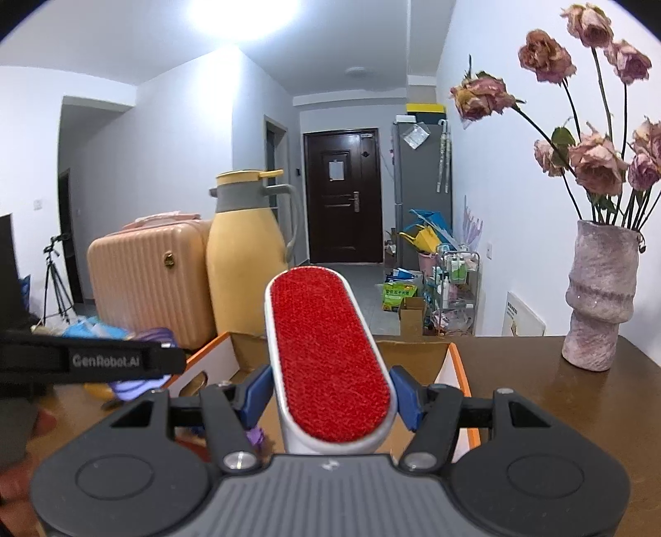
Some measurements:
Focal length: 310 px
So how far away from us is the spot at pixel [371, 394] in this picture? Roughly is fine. 12 centimetres or so.
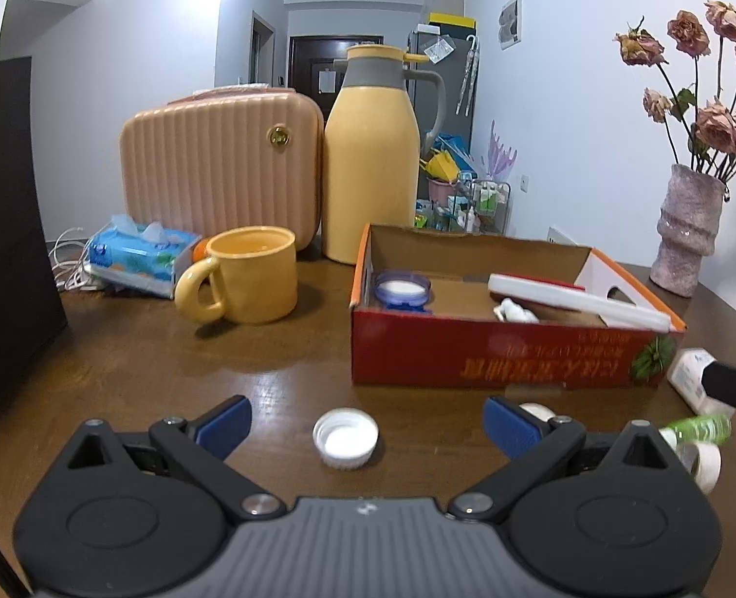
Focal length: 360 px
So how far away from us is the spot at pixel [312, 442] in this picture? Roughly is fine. 24 centimetres or so.
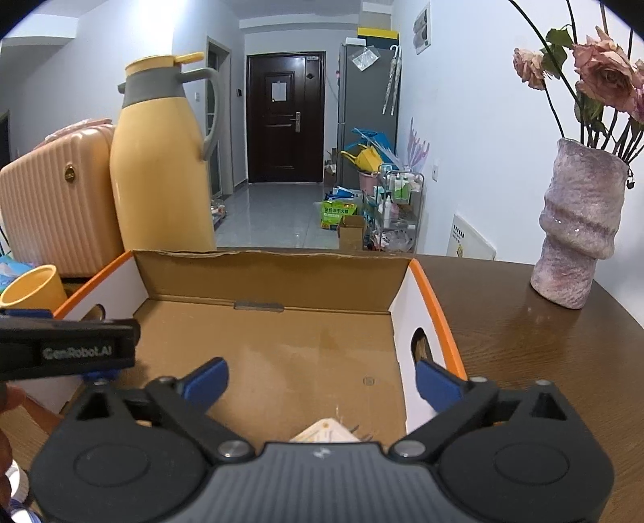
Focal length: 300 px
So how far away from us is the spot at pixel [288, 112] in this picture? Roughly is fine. 389 centimetres or so.
